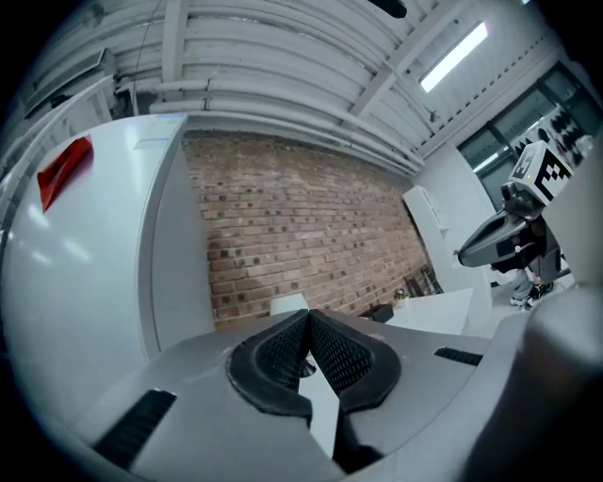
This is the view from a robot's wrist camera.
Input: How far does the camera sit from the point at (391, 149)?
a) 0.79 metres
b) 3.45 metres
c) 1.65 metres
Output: c
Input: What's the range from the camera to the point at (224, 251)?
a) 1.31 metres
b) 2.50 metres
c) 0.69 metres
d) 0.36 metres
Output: c
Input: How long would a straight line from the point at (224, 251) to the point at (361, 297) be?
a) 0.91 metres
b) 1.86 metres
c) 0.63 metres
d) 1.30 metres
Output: a
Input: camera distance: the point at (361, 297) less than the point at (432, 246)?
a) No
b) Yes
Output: b
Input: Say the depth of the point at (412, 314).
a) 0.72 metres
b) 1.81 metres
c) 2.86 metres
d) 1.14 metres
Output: a
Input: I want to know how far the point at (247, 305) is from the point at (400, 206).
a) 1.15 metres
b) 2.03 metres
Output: b
